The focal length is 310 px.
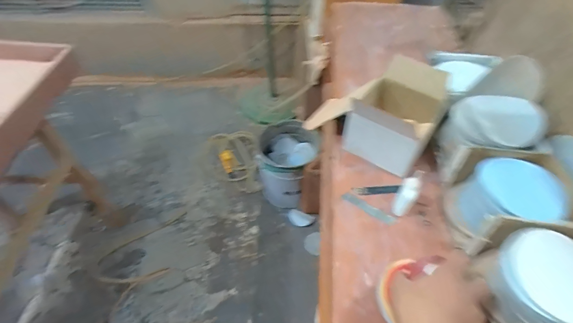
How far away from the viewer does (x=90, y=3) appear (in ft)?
5.942

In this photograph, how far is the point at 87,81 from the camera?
2046 millimetres

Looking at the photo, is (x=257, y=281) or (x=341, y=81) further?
(x=257, y=281)

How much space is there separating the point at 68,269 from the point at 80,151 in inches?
26.76

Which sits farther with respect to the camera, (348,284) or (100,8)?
(100,8)

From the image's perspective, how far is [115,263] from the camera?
1.417 meters

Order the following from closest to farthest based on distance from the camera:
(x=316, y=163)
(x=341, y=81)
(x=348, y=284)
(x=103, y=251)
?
(x=348, y=284)
(x=341, y=81)
(x=316, y=163)
(x=103, y=251)

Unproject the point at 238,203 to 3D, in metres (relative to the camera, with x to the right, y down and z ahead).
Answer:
(-0.245, 0.214, 1.599)

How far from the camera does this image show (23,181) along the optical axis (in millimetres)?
1305

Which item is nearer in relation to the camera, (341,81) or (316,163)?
(341,81)

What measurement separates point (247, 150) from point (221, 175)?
10.37 inches

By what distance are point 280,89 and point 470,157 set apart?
171.9cm

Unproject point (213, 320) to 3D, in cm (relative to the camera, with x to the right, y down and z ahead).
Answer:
(-30.2, 65.3, 128.2)

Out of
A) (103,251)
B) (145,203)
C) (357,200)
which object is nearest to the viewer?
(357,200)

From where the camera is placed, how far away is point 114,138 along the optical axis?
1.801m

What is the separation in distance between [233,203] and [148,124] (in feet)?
2.917

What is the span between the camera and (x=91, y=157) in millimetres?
1749

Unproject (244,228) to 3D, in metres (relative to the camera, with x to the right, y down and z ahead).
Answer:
(-0.206, 0.325, 1.525)

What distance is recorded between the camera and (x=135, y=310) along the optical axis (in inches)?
51.03

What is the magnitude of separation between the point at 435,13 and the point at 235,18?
1.314 m

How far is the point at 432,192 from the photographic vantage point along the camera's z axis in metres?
0.559

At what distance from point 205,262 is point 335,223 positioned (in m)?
1.064

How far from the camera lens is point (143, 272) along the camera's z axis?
4.579 ft
